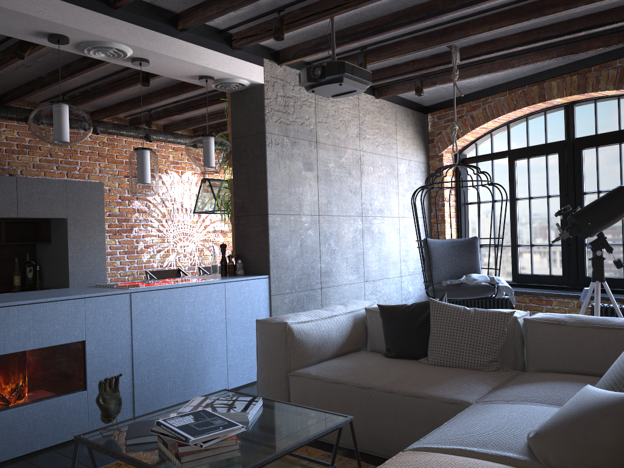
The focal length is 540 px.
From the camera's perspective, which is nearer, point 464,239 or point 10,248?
point 464,239

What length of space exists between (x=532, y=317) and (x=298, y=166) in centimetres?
243

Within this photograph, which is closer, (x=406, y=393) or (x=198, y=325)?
(x=406, y=393)

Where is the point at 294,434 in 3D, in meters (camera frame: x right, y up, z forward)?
(-0.07, -0.73, 1.99)

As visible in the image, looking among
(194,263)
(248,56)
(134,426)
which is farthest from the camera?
(194,263)

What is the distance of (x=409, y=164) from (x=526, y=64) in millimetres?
1839

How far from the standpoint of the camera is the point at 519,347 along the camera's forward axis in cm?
307

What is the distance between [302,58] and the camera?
14.5 feet

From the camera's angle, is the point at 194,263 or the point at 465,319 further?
the point at 194,263

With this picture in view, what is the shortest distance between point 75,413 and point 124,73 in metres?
3.21

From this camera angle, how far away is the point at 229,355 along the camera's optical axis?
4.07 metres

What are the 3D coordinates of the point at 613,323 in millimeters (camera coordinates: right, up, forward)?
(1549, -440, 2773)

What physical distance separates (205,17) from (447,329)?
8.25 ft

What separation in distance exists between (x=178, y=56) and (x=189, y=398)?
7.83 ft

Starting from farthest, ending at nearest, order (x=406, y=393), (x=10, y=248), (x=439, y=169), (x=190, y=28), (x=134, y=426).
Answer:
1. (x=10, y=248)
2. (x=439, y=169)
3. (x=190, y=28)
4. (x=406, y=393)
5. (x=134, y=426)

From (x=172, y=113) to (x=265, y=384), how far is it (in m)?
4.09

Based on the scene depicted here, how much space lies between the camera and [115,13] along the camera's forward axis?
3.39 meters

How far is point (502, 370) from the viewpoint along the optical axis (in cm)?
295

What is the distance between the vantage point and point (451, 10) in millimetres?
3592

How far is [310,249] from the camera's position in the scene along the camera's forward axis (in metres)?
4.85

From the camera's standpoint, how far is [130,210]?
22.5 ft

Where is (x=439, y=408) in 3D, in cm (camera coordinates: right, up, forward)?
(60, -80, 253)

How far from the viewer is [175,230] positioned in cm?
738
